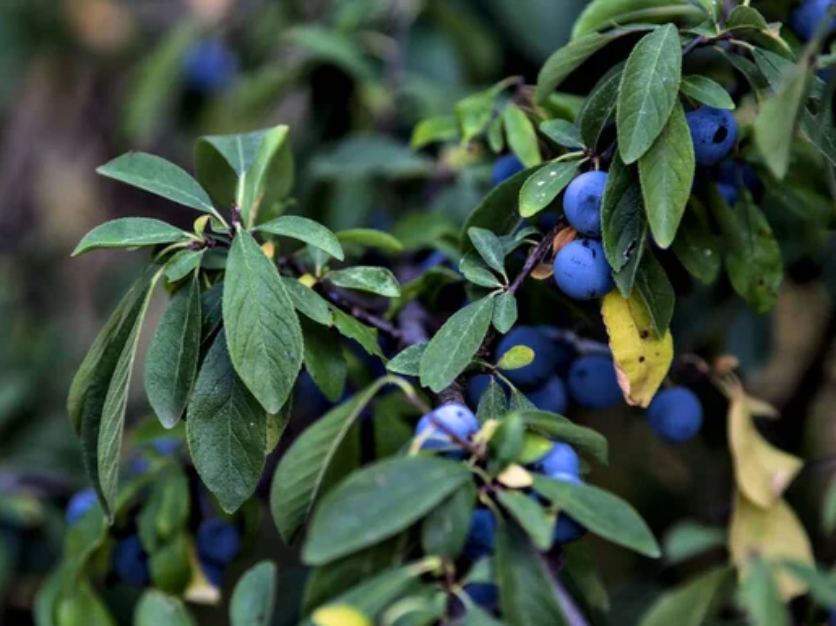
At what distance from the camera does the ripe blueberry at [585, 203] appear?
The depth is 31.9 cm.
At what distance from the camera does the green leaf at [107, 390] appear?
The depth is 33.1 cm.
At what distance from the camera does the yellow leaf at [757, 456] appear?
The depth is 37.5 cm.
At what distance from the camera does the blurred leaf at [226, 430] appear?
The depth is 32.1 cm.
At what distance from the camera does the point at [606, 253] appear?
The depth is 31.4 cm.
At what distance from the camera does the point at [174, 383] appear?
The depth is 32.2 cm.
